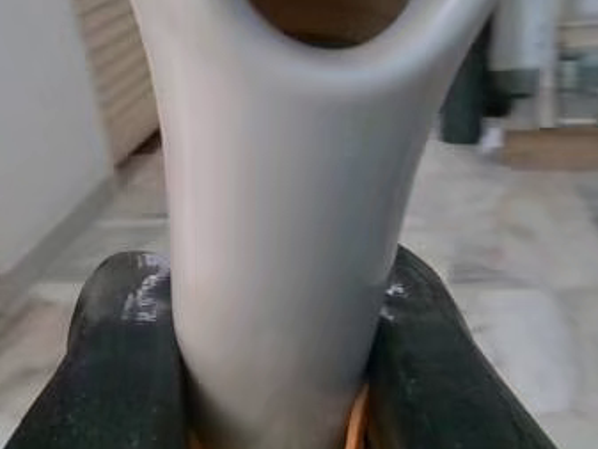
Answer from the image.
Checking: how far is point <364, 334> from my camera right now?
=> Looks like 7.1 centimeters.
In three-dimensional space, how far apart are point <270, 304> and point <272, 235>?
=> Somewhere around 0.7 centimeters.
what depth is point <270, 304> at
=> I'd estimate 6.4 centimeters.
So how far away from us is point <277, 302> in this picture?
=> Roughly 6.4 centimeters.
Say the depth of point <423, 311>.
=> The depth is 7.9 centimeters.
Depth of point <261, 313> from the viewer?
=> Close to 6.4 centimeters.
